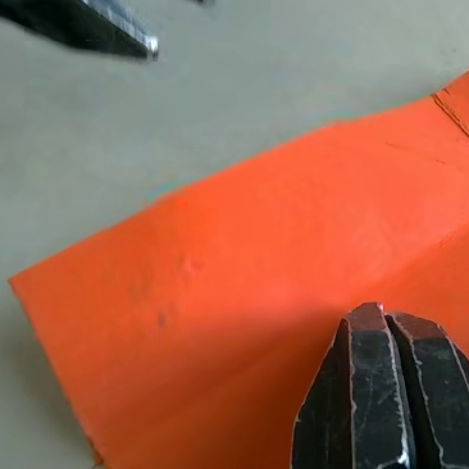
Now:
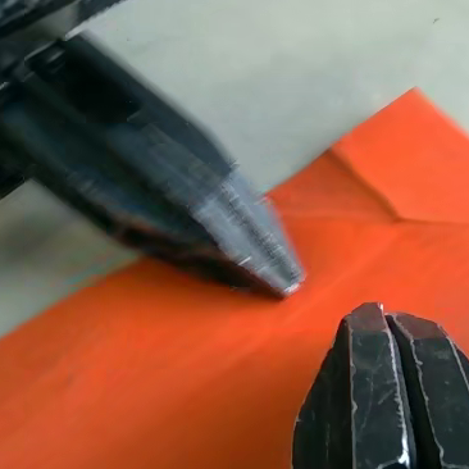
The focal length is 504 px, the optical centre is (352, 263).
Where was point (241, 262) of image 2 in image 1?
moved
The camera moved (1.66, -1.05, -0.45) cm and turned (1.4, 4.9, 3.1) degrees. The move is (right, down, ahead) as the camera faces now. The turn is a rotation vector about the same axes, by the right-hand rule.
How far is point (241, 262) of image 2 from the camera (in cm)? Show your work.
In image 1: it moved, so can't triangulate
Depth ≈ 11.0 cm
